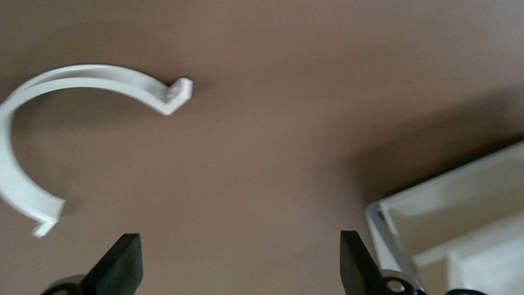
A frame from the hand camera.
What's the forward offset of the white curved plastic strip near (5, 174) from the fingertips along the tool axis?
11.1 centimeters
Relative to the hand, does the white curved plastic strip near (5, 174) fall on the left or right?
left
